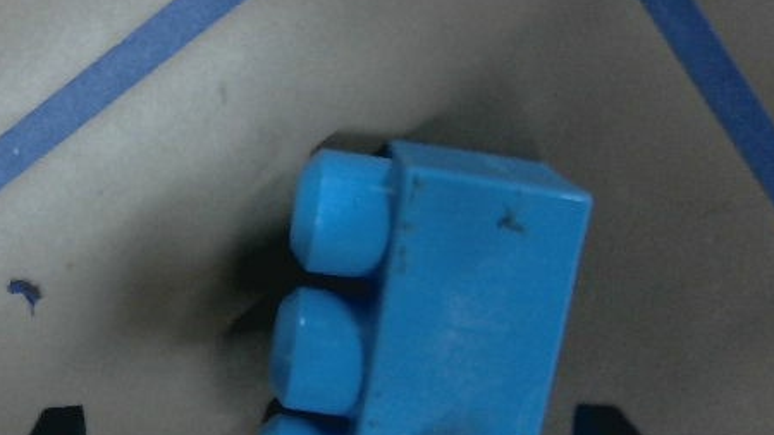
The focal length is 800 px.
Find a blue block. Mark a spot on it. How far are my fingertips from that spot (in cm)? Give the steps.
Where the fingertips would meet: at (334, 418), depth ≈ 16.0 cm
Blue block: at (411, 382), depth ≈ 16.6 cm
Ahead = object depth - fingertip depth = 16.6 - 16.0 = 0.6 cm
Right of the fingertips ≈ 1.7 cm
Down from the fingertips ≈ -0.5 cm
Straight-line distance = sqrt(ahead^2 + right^2 + down^2) = sqrt(0.6^2 + 1.7^2 + (-0.5)^2) = 1.9 cm
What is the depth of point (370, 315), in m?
0.169
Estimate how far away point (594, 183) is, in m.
0.190
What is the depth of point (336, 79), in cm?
18.8
